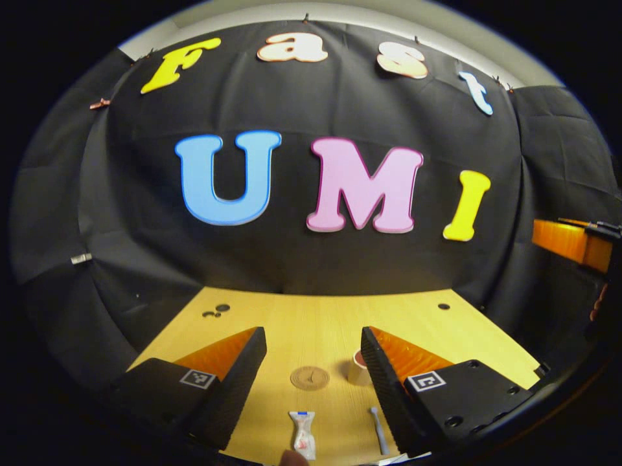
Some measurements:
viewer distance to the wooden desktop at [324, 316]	627 mm.
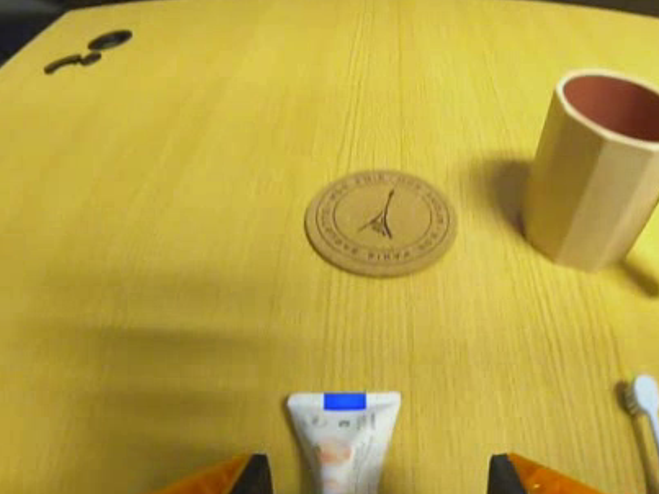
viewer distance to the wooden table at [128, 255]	301 mm.
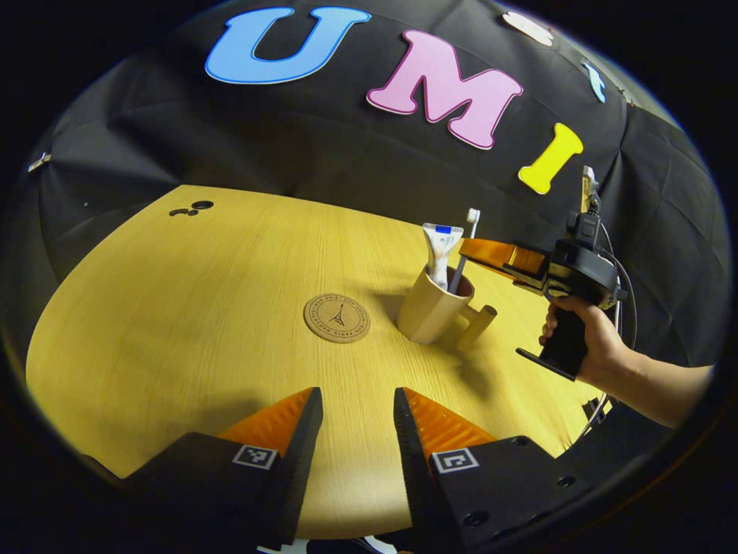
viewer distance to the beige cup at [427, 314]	300 mm.
